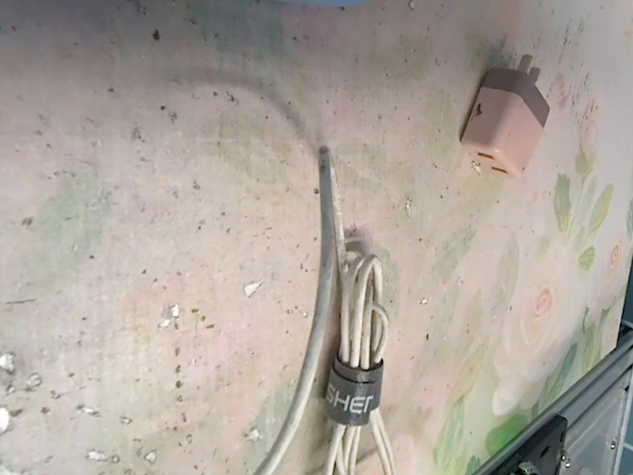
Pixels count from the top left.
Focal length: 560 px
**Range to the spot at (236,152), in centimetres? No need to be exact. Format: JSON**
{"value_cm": 22}

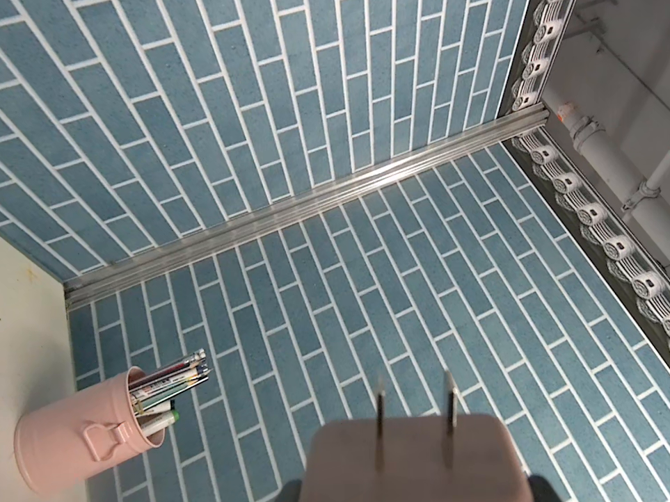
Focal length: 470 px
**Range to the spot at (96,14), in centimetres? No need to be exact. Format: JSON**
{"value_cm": 53}

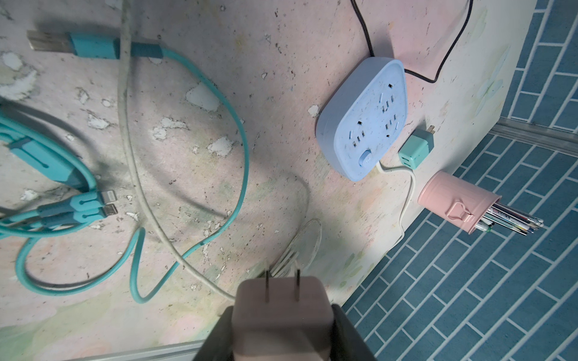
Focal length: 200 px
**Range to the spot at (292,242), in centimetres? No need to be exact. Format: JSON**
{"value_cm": 28}

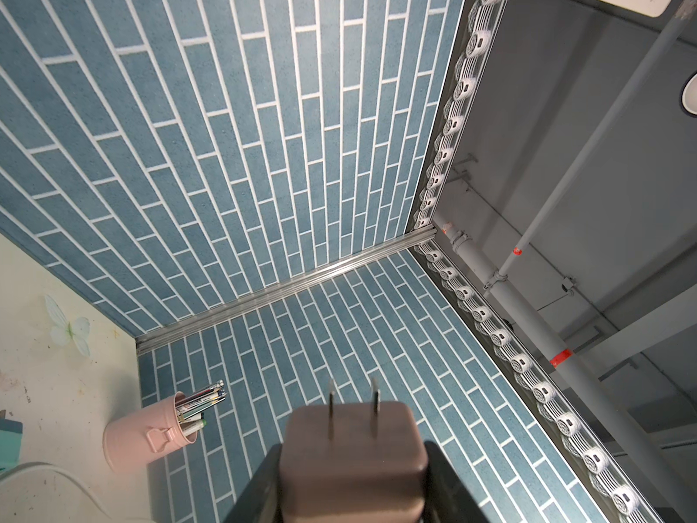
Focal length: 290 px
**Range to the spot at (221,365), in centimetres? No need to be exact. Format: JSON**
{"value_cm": 75}

